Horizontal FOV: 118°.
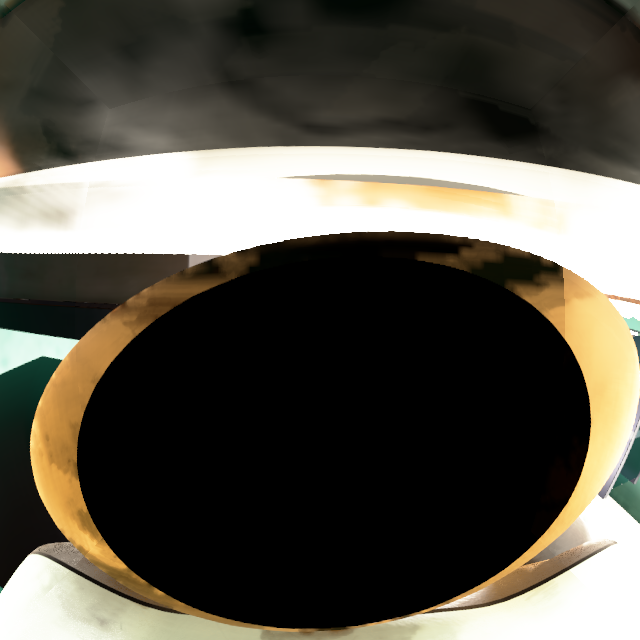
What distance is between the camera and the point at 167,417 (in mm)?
65

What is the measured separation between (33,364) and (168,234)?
768 millimetres

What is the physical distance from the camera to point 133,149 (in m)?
0.047

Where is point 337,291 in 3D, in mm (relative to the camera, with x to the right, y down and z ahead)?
(5, -9, 96)

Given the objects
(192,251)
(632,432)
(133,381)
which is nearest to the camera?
(133,381)

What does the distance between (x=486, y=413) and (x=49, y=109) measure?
10.7cm

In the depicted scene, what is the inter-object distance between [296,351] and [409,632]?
94 millimetres

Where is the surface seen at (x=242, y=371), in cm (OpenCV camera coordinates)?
(-2.4, 1.6, 9.4)

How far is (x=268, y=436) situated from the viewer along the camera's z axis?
76 millimetres

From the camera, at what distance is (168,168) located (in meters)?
0.020

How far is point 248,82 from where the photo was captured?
2.9 cm

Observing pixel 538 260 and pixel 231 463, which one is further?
pixel 231 463

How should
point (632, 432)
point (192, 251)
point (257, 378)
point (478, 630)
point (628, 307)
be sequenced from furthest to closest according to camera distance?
point (632, 432), point (628, 307), point (192, 251), point (257, 378), point (478, 630)

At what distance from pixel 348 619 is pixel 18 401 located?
0.652 m

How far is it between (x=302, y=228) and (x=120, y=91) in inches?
5.11

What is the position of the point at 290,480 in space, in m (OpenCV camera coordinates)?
(-0.006, 0.035, 0.062)

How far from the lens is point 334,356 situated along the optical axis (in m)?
0.110

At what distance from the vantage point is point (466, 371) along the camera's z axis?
85 mm

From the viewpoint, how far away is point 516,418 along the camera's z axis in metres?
0.060

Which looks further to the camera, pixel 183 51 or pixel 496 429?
pixel 496 429

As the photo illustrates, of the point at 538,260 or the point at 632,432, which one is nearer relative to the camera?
the point at 538,260

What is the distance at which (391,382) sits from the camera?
0.099 m

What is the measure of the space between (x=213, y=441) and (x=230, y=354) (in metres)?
0.033
